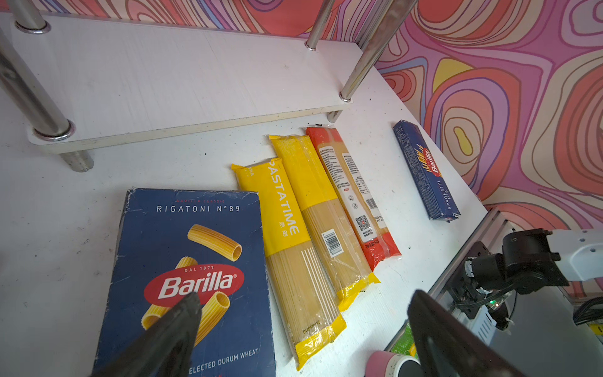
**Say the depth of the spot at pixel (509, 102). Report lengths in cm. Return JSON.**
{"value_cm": 56.7}

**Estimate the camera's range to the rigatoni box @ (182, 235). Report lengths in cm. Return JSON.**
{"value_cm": 22.6}

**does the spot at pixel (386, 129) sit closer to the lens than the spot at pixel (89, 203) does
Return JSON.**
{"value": false}

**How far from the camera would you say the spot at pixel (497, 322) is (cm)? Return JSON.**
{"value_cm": 43.9}

